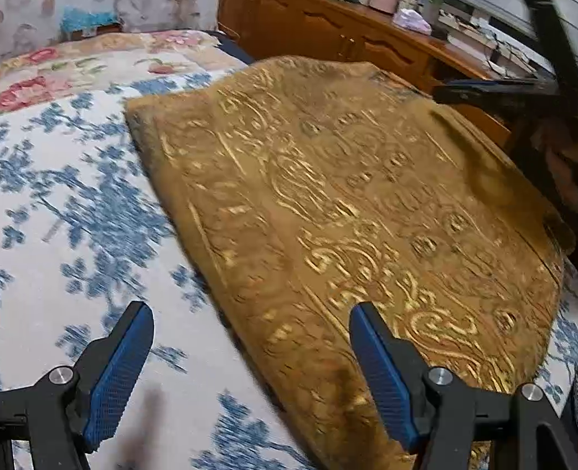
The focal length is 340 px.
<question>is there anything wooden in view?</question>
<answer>yes, there's a brown wooden piece at the top of the picture.</answer>
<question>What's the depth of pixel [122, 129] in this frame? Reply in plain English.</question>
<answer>Pixel [122, 129] sits about 0.251 metres away.</answer>
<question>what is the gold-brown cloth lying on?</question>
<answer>it's lying on a white fabric with a blue floral print.</answer>
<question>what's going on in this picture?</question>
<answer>a patterned gold-brown cloth is spread over a white and blue floral fabric, with blue-padded gripper fingers in front and something wooden behind.</answer>
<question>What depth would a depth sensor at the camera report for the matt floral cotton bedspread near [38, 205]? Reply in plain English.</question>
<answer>0.181 metres from the camera.</answer>
